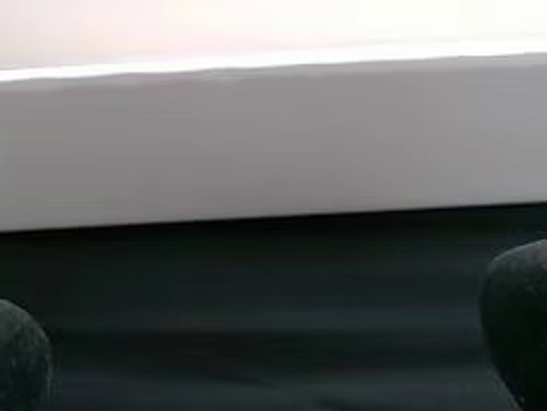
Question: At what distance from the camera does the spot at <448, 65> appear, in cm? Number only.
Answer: 12

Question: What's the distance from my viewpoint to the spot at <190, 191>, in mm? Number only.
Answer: 140

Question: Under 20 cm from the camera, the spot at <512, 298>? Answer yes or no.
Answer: yes

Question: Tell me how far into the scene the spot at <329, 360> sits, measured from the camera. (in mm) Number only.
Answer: 139

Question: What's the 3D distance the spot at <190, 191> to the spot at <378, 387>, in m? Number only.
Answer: 0.04

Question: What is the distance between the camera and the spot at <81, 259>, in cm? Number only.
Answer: 15

